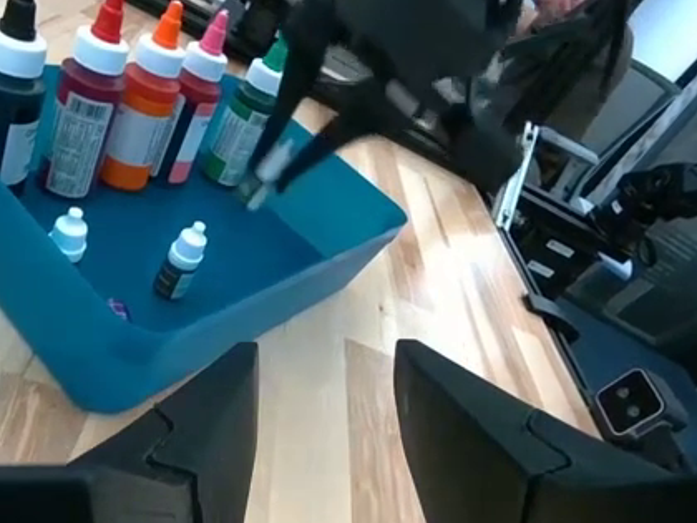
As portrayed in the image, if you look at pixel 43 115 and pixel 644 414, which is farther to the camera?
pixel 644 414

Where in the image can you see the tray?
(165, 326)

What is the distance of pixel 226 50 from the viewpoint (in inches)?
26.76

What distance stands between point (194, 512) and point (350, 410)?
0.261 metres

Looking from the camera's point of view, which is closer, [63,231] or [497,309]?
[63,231]

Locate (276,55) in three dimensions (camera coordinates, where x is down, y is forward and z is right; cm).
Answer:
(-14.6, 38.0, -5.2)

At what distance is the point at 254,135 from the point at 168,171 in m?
0.074

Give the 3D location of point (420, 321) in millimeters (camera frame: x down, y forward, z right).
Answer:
(47, 432, 55)

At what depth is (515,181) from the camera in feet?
2.468

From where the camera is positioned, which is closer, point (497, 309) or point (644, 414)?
point (644, 414)

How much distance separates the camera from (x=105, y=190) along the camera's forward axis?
13.35 inches

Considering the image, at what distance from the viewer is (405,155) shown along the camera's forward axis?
0.749 meters

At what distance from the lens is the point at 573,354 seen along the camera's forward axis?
54.4 cm

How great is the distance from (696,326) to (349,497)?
5.755 feet

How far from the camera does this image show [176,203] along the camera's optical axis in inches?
14.67

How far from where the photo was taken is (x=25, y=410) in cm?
20.4

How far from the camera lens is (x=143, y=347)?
0.192 meters

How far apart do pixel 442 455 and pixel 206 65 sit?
317mm
